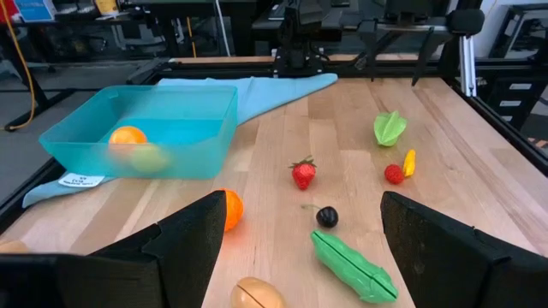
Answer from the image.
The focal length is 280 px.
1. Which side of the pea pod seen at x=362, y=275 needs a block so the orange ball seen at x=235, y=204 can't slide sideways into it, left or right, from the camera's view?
left
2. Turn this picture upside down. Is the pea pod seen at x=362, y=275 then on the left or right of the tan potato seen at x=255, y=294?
left
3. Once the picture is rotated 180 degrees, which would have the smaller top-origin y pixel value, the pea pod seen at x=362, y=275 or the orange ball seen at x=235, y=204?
the pea pod
